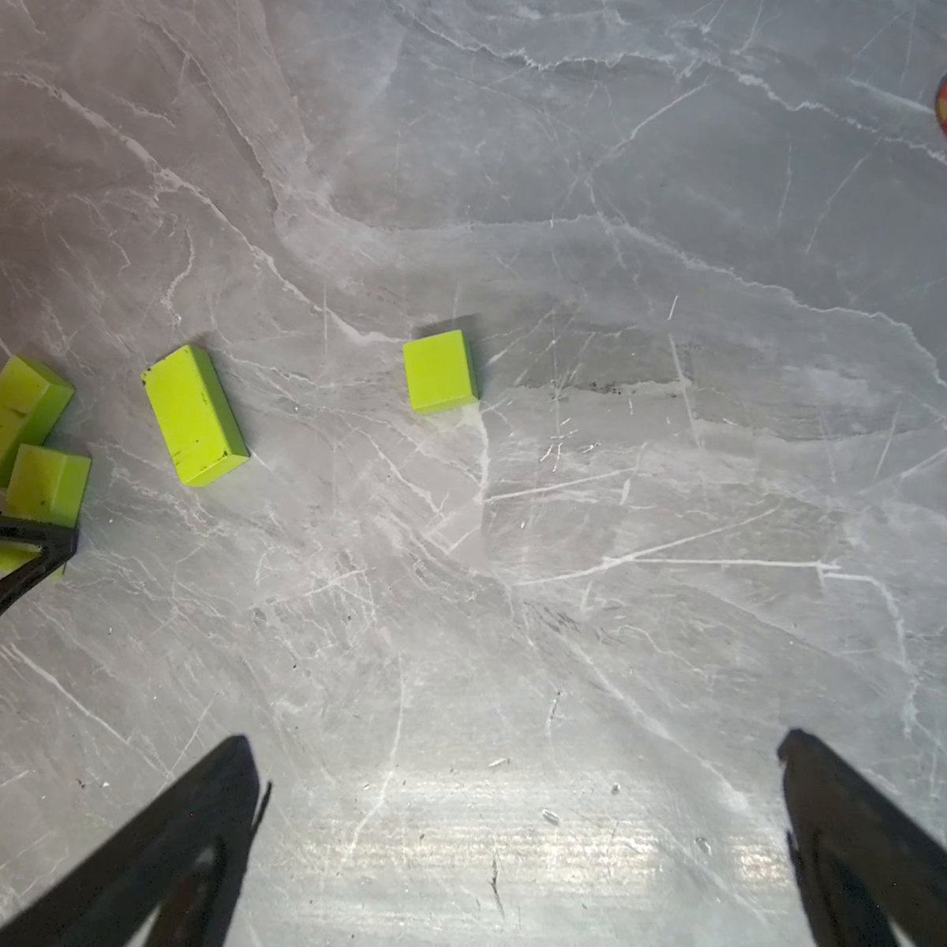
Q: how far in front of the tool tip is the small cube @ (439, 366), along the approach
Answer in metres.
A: 0.177
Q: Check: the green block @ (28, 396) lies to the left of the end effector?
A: Yes.
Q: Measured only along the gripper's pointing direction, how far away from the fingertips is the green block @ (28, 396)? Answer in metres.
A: 0.199
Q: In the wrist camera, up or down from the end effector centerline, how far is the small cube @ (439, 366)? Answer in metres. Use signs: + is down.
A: -0.015
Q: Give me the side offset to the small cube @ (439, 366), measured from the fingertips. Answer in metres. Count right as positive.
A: -0.040
